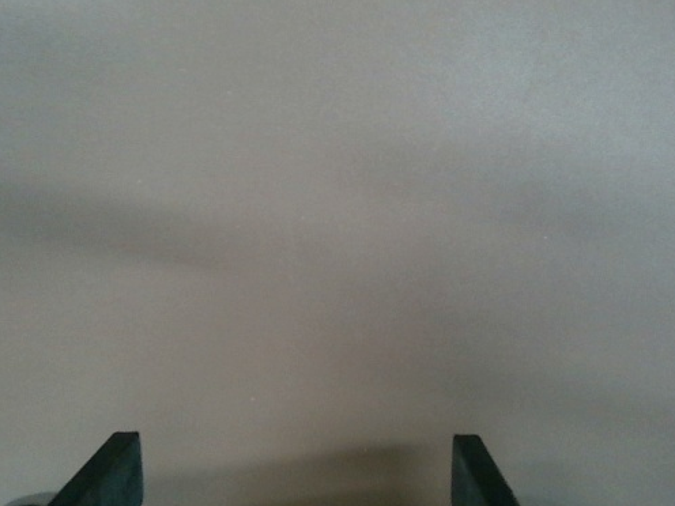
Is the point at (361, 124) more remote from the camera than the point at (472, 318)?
no
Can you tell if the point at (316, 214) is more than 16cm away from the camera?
yes
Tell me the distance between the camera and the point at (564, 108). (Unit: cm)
approx. 32.8cm
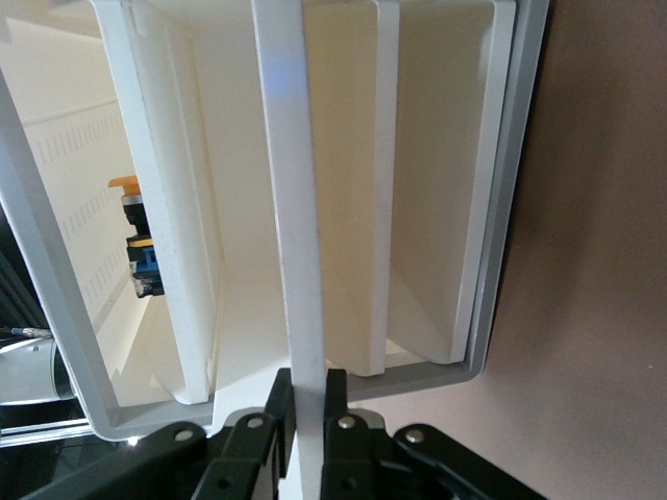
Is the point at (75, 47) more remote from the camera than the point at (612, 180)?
yes
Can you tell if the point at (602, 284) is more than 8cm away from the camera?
yes
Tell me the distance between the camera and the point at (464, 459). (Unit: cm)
approx. 10.1cm
